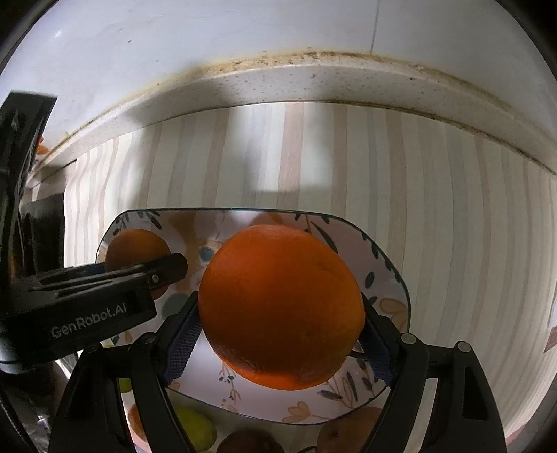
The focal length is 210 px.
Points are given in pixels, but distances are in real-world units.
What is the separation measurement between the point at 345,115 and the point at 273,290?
14.2 cm

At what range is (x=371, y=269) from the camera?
116 mm

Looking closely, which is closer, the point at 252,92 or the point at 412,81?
the point at 412,81

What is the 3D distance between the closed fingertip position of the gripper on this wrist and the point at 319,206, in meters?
0.07

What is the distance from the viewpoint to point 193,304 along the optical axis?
3.61 inches

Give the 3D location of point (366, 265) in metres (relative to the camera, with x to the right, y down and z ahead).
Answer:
(0.051, 0.017, 0.117)

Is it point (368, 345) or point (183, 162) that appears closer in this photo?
point (368, 345)

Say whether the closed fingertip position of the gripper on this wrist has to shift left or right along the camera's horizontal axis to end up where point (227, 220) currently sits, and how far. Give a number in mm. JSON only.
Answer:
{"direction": "left", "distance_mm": 33}

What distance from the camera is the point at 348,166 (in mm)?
142

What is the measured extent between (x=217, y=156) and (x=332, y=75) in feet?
0.36

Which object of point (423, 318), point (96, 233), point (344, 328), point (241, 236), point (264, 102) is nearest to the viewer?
point (344, 328)

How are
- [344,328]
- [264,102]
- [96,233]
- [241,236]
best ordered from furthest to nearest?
[96,233], [264,102], [241,236], [344,328]

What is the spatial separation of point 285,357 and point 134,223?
16.0cm

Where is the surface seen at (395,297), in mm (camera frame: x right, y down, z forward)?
(69, 36, 110)

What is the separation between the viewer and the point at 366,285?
121 millimetres

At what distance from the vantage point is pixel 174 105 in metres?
0.15

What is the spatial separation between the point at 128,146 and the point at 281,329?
25.1 cm

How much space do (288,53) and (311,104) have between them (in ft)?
0.16

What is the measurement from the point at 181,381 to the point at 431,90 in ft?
1.02

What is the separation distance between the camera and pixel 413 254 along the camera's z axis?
0.13 m

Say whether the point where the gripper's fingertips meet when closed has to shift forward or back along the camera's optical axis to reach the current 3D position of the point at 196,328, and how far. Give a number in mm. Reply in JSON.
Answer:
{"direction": "back", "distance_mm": 39}

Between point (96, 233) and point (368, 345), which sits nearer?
point (368, 345)

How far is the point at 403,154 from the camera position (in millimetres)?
133

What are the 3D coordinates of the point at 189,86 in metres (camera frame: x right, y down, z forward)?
(-0.070, -0.120, 0.130)

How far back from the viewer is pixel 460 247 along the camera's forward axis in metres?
0.12

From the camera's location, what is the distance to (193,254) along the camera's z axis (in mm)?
155

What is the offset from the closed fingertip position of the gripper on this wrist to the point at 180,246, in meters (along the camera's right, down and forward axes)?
(-0.076, -0.029, 0.025)
